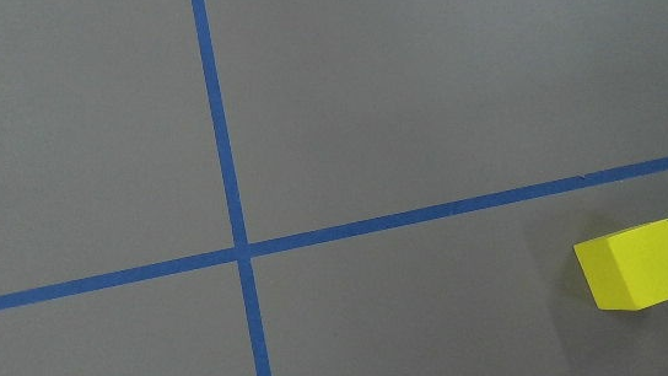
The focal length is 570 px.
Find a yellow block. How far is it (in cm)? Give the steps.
Location: (636, 268)
Opposite edges: (625, 229), (650, 305)
Apparent size = sqrt((650 - 625)^2 + (305 - 229)^2) = 80 px
Real size: about 5.1 cm
Distance = focal length * real size / apparent size = 570 * 5.1 / 80 = 36.3 cm
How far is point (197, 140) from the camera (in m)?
0.438
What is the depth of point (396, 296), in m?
0.420
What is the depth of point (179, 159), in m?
0.435
